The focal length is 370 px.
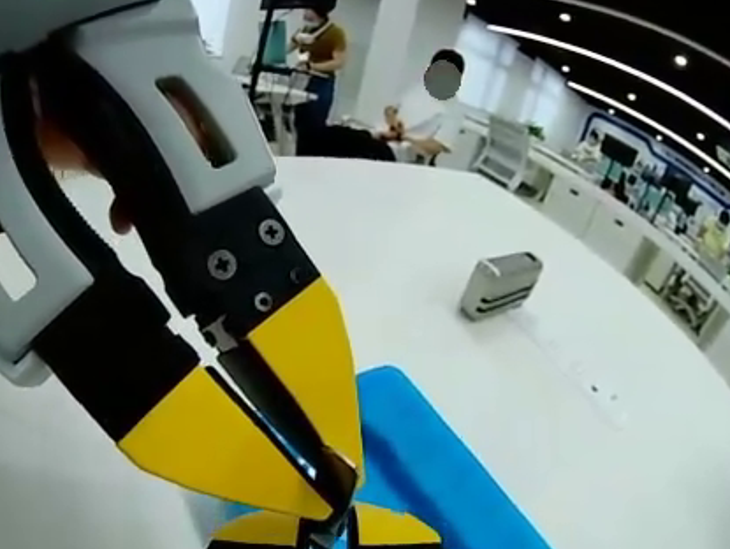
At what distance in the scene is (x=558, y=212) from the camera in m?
2.21

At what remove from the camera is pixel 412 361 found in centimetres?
32.2

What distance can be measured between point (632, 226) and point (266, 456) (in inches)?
96.57

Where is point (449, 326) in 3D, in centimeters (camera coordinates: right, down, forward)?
(9.0, 5.3, 38.3)

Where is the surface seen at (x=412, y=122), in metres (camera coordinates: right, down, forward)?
(0.289, -0.888, 2.031)

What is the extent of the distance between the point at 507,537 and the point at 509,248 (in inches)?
21.03

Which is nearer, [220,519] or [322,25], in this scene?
[220,519]

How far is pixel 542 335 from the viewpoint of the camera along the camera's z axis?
425mm

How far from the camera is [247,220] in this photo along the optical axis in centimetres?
7.1

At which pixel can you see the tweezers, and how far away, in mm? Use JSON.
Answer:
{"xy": [278, 414], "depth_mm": 77}

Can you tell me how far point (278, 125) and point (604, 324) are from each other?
2.09 meters

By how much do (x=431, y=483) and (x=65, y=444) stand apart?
0.795 feet

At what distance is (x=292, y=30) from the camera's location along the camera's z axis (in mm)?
1541

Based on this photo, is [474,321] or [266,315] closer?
[266,315]

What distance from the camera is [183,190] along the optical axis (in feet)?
0.21

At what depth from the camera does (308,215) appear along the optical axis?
0.52 m

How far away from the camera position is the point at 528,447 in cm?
27.0
